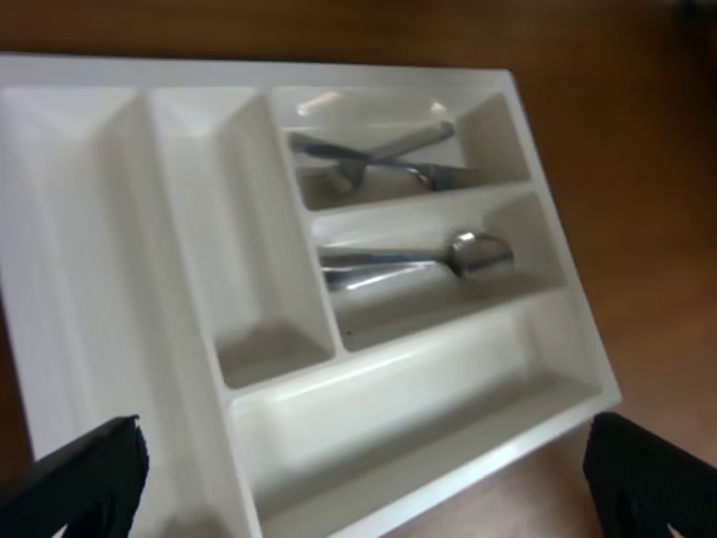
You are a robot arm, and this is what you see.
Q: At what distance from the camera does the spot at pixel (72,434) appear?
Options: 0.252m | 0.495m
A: 0.252m
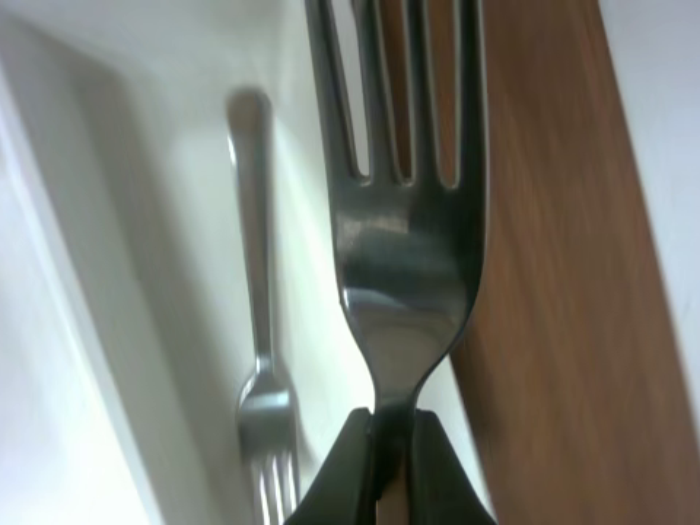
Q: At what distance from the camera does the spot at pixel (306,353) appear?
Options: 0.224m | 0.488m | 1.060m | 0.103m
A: 0.224m
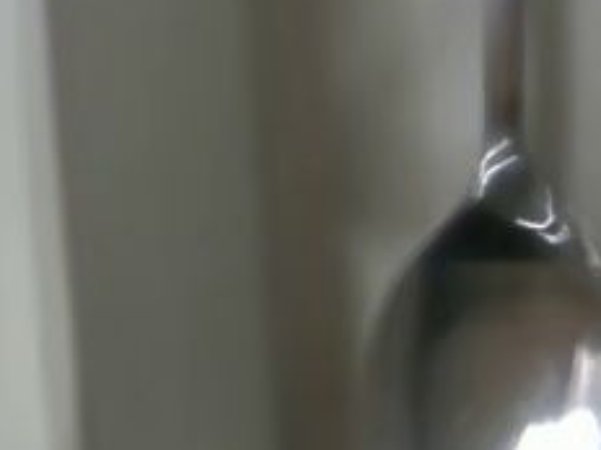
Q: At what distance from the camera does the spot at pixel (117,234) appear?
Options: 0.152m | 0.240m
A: 0.152m
